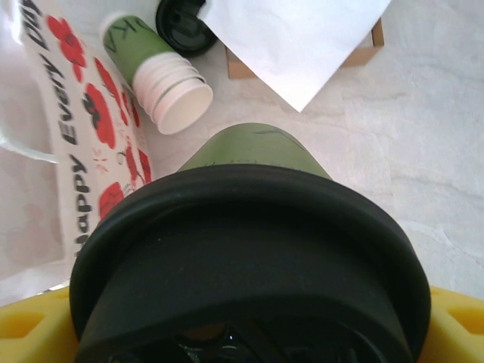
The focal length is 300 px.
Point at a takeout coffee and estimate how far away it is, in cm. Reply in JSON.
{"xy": [249, 250], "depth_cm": 5.1}
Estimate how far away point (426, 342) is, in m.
0.057
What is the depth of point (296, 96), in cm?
38.1
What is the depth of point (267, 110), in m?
0.438
